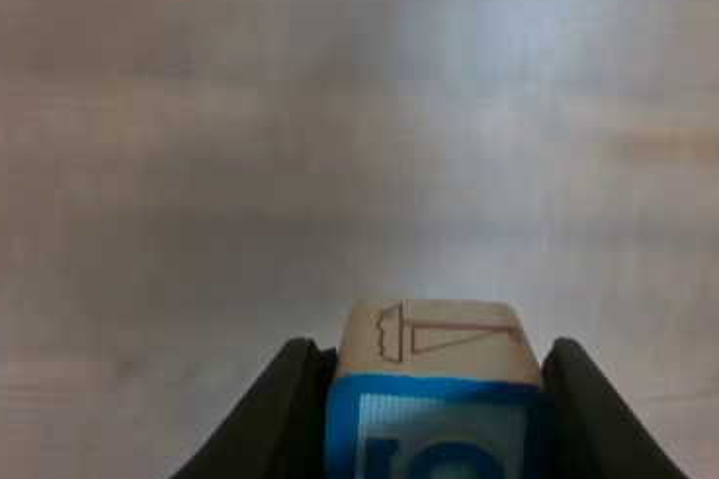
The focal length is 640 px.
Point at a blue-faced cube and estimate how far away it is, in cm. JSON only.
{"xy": [438, 393], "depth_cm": 7.8}
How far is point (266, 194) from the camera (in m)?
0.363
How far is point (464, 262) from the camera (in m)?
0.370
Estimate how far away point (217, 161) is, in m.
0.360
